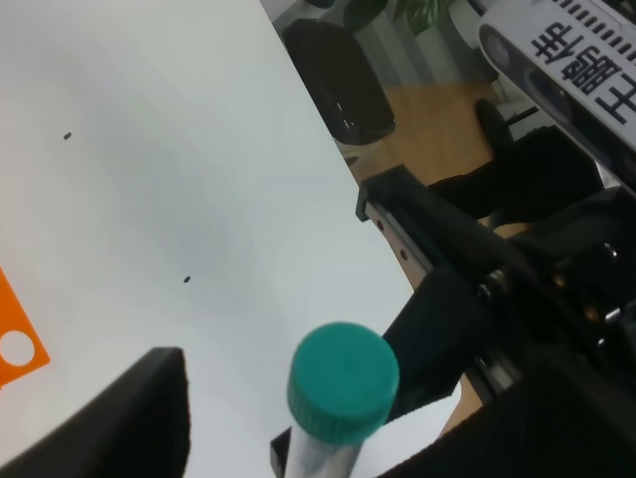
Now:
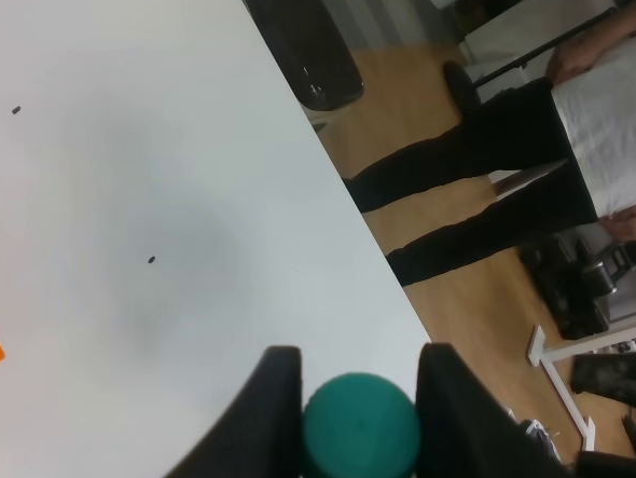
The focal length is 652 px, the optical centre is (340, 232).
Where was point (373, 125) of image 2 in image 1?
[404, 160]
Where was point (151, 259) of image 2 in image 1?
[186, 279]
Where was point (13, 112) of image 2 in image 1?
[64, 137]
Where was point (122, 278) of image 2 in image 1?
[159, 297]
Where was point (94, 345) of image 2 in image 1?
[131, 359]
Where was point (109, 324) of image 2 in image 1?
[146, 339]
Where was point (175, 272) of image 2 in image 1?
[209, 293]
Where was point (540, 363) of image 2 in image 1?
hidden
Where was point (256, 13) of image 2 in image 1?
[292, 51]
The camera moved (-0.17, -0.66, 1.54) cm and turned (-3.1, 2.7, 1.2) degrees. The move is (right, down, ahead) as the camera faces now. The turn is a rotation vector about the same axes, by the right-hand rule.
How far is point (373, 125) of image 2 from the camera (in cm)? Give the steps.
In image 1: (404, 160)
Lens distortion: small
With the camera's turn undone = (404, 160) rotated by (3.1, -2.7, -1.2) degrees = (372, 123)
Disparity in y = 123 - 125 = -2 px, too small to triangulate
Depth by eye ≈ 207.6 cm
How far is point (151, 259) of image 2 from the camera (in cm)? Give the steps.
In image 1: (186, 279)
Lens distortion: small
With the camera's turn undone = (186, 279) rotated by (3.1, -2.7, -1.2) degrees = (154, 248)
Disparity in y = 248 - 259 = -11 px
Pixels from centre = 248 - 232 = 16 px
Depth = (focal length · move down - pixels from centre · move ahead) / disparity = (652 · (-0.66) - 16 · 1.54) / (-11) = (-430.32 - 24.64) / (-11) = -454.96 / (-11) = 41.4 cm
